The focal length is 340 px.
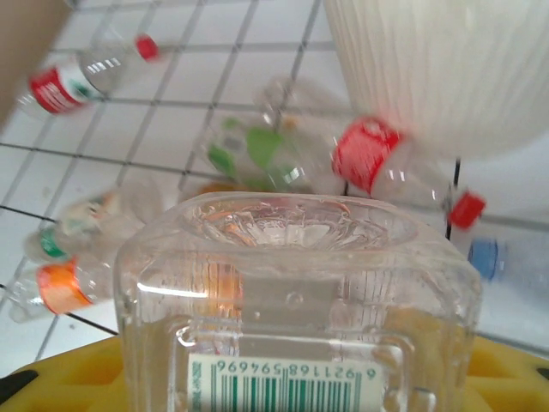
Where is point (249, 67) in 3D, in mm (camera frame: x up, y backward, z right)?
(192, -455, -34)

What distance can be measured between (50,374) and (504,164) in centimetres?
36.2

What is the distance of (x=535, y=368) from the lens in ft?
0.20

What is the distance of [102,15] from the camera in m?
0.62

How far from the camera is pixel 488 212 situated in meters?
0.30

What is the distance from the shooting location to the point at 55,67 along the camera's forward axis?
48.5 cm

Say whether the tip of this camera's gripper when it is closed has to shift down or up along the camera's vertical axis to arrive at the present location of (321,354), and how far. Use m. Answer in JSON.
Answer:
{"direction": "up", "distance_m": 0.016}

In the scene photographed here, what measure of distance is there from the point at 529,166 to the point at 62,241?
48.2 cm

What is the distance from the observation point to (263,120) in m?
0.41

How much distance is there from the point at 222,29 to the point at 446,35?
1.287 feet

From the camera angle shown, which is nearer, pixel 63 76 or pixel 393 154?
pixel 393 154

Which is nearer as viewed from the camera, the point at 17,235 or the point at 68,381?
the point at 68,381

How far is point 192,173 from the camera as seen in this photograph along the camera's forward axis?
0.42 m

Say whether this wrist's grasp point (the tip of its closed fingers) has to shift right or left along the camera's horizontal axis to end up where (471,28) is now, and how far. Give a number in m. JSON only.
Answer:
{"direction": "right", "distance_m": 0.105}

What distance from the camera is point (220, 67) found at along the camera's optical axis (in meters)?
0.47

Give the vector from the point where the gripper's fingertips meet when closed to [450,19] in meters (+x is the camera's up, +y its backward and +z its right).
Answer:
(0.137, -0.087, 0.093)

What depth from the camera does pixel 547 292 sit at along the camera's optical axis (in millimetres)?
264

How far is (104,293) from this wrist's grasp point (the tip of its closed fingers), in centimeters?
33.8

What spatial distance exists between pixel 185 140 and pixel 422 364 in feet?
1.38

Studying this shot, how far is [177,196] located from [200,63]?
0.689ft

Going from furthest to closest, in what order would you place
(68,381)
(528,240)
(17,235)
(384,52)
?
(17,235)
(528,240)
(384,52)
(68,381)

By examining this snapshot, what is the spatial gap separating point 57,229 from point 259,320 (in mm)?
417

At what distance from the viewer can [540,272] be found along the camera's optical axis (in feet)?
0.89

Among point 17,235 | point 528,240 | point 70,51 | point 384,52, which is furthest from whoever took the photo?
point 70,51

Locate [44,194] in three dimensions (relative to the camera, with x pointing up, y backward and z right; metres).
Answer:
(0.022, -0.487, -0.334)

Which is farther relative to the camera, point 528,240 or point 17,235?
point 17,235

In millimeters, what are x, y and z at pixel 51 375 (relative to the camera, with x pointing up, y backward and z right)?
(-31, -62, -41)
